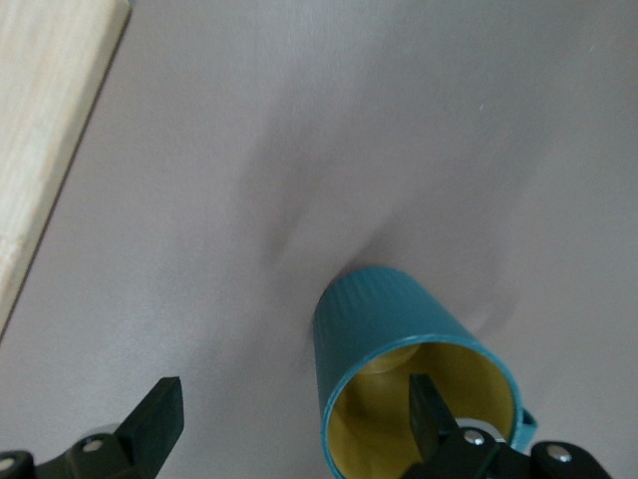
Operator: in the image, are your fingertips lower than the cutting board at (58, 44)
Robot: yes
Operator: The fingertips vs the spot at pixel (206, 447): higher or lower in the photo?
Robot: higher
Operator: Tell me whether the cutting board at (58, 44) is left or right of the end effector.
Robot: left
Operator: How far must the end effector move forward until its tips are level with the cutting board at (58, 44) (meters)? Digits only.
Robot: 0.028
